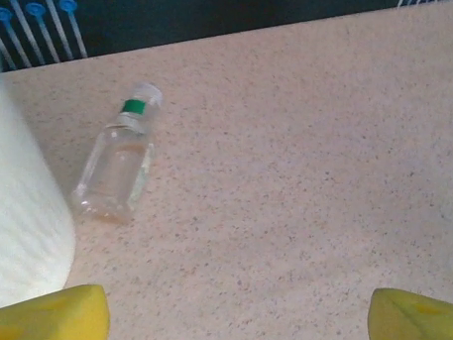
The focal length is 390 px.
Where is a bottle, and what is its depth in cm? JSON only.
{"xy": [109, 188], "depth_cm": 41.4}
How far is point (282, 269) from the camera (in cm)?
41.0
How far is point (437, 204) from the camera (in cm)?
46.1
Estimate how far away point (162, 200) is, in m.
0.44
